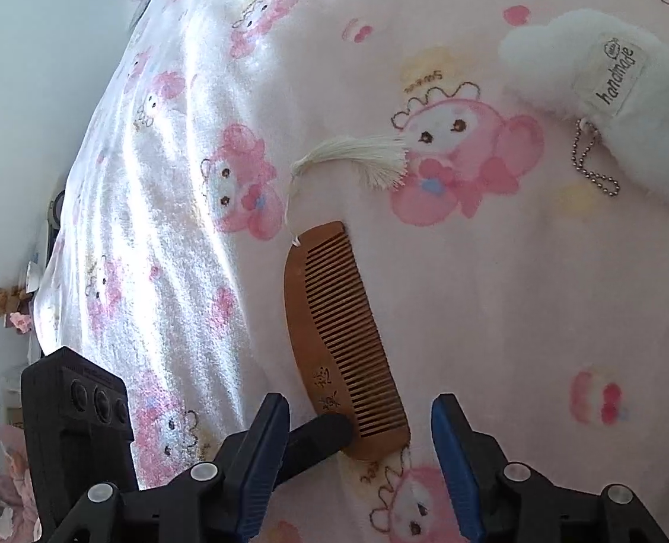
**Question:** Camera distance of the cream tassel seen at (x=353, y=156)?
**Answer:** 190 millimetres

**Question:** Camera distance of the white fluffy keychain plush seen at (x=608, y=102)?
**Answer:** 93 millimetres

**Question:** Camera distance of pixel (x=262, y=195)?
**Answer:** 222 millimetres

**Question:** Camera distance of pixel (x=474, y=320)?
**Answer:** 144 millimetres

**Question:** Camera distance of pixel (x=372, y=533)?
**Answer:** 149 millimetres

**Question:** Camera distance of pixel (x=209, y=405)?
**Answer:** 221 millimetres

